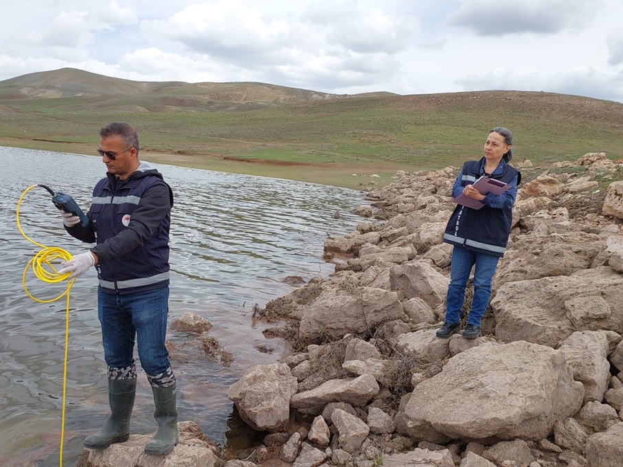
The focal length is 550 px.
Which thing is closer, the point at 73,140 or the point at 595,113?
the point at 73,140

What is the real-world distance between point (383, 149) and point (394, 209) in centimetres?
3113

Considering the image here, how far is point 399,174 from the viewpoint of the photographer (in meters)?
35.1

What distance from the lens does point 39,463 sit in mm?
4313

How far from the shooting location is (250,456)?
455cm

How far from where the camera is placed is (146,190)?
3727 mm

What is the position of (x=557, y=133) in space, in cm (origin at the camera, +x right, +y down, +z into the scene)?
(2587, -1051, 5994)

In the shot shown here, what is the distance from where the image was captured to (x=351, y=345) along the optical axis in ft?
19.4

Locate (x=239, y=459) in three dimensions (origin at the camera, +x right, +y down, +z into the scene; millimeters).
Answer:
(-589, 1855, 4513)

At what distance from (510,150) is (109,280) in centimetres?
396

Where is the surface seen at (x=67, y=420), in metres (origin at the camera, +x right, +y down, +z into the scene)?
(-2.24, 1.72, 4.96)

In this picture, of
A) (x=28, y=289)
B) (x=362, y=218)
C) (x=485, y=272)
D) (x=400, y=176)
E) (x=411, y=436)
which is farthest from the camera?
(x=400, y=176)

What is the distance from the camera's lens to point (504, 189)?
515 cm

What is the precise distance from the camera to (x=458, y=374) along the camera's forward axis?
443 cm

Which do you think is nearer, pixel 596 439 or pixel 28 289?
pixel 596 439

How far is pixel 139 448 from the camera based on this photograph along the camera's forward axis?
4.08m

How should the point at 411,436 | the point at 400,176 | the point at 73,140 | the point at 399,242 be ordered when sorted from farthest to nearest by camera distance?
the point at 73,140
the point at 400,176
the point at 399,242
the point at 411,436

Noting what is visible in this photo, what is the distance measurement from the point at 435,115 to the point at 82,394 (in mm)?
71616

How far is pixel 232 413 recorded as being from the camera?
531cm

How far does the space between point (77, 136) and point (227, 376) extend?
189 feet

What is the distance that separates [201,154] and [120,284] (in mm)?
43173

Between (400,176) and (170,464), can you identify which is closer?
(170,464)

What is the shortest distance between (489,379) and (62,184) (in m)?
22.1
